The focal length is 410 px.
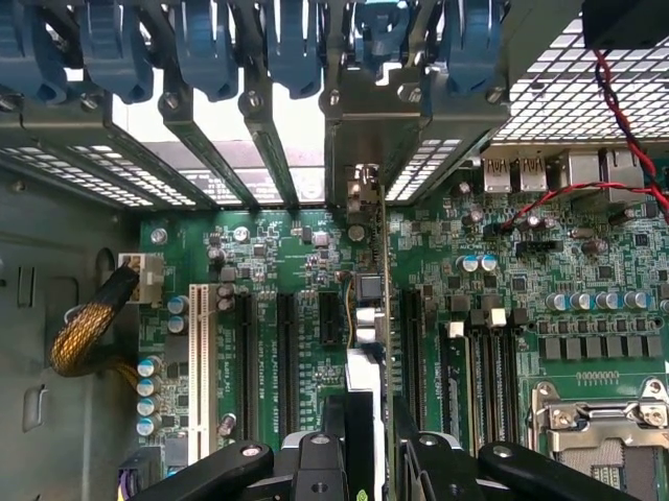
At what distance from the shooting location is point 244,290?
0.208 metres

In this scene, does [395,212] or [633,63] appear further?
[395,212]

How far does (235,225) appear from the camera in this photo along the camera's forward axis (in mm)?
211

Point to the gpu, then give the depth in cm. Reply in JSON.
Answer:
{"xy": [365, 304], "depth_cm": 15.2}

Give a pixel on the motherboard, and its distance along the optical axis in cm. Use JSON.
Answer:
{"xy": [303, 261], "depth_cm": 21.1}

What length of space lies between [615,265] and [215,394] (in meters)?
0.215

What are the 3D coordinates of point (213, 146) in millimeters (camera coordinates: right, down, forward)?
(-37, -33, 125)

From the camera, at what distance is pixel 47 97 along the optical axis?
0.098 meters

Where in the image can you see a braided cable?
(89, 328)

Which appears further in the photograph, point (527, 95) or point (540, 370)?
point (540, 370)

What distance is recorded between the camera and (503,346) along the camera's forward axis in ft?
0.664

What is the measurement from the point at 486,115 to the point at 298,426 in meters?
0.165

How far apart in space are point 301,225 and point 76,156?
10.9 centimetres

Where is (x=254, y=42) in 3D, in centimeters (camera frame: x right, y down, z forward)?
(-1.9, -5.0, 9.6)

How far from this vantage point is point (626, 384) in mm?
207

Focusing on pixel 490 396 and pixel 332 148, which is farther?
pixel 490 396

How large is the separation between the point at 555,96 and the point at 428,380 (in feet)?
0.453

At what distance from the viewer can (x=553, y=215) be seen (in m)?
0.213

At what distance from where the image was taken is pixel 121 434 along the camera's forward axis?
0.196 meters

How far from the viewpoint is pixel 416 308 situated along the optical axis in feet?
0.681
